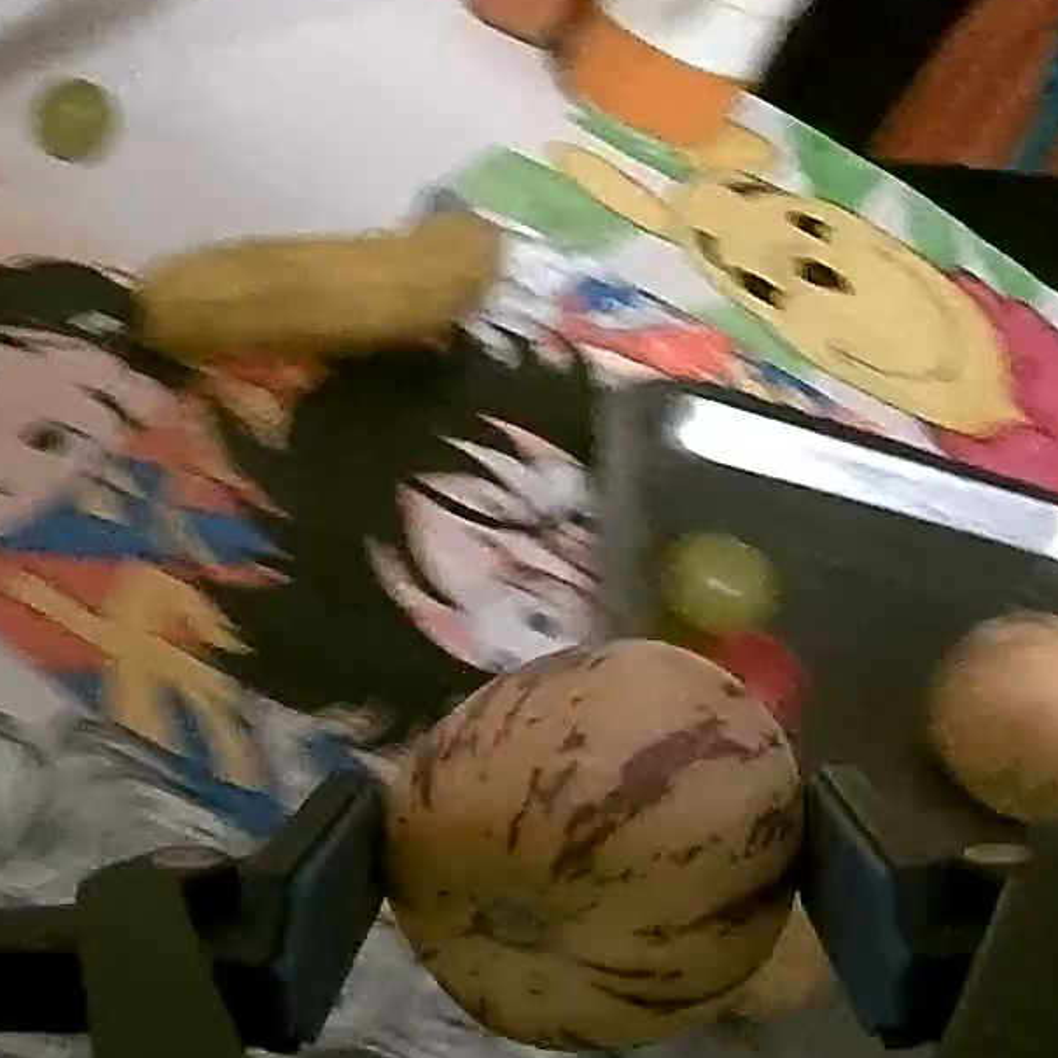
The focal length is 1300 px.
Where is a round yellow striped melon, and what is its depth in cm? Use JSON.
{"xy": [591, 842], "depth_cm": 12.3}
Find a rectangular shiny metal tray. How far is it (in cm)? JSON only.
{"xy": [892, 548], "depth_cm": 40.2}
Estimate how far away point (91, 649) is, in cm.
24.7
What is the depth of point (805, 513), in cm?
39.9
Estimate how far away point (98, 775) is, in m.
0.23
